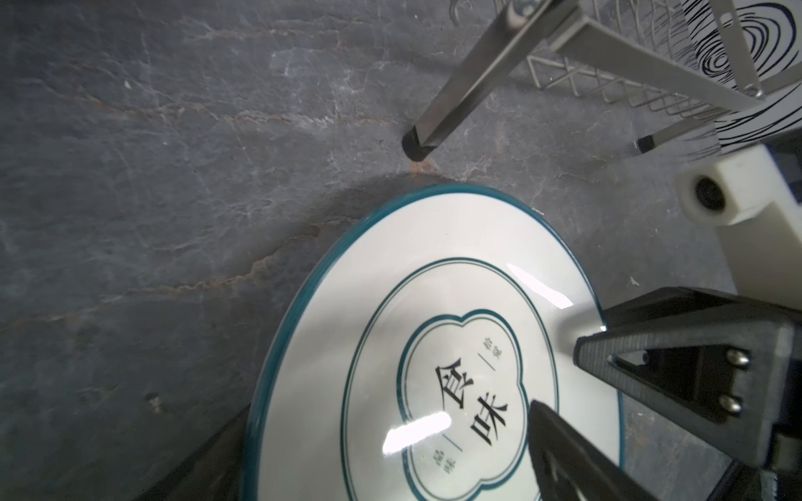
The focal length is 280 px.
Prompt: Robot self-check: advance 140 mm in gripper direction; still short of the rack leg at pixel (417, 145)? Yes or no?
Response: no

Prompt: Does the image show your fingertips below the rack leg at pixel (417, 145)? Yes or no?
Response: yes

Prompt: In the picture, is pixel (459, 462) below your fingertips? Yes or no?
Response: yes

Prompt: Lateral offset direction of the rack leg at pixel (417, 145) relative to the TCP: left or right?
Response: right

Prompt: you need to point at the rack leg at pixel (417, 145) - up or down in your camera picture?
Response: up

